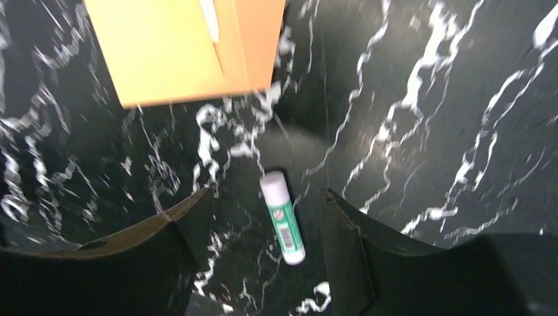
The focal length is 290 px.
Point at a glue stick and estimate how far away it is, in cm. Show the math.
Location: (272, 181)
Opposite edges: (272, 221), (294, 215)
Size in pixels = √((294 - 272)² + (221 - 215)²) = 23 px
Physical size ≈ 1.8 cm
Depth = focal length × physical size / size in pixels = 290 × 1.8 / 23 = 22.7 cm
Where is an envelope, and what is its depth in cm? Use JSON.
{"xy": [169, 65], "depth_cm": 21.3}
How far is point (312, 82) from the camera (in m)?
0.20
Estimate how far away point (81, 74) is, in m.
0.23
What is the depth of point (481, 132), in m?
0.20
